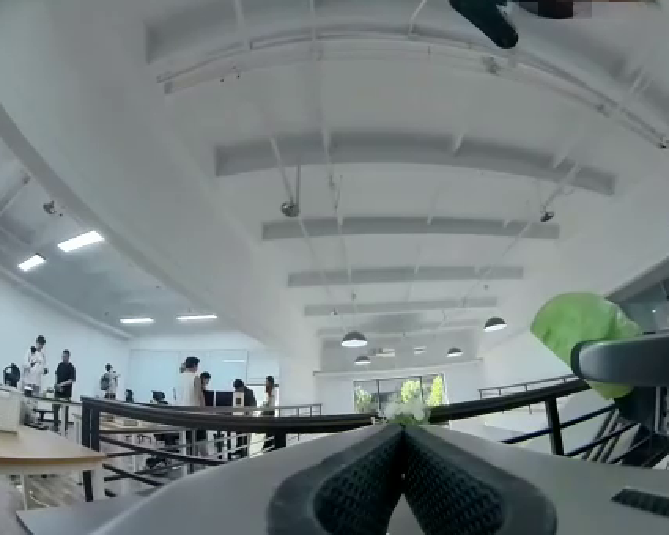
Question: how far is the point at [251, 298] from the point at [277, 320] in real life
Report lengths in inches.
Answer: 48.0 inches

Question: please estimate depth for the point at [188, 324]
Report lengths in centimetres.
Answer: Roughly 562.2 centimetres from the viewpoint.

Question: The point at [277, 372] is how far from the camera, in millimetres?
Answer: About 5136 millimetres.

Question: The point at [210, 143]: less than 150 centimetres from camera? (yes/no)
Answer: No.

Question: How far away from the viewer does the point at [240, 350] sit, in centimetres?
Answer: 529.3 centimetres.

